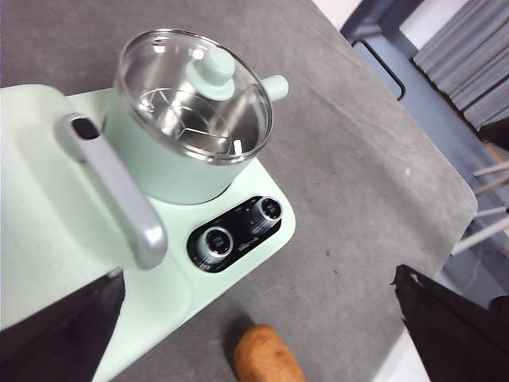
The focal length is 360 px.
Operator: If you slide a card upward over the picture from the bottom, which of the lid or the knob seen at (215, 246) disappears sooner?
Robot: the knob
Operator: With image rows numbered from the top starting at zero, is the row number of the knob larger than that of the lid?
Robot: yes
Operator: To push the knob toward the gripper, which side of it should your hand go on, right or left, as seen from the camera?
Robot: left
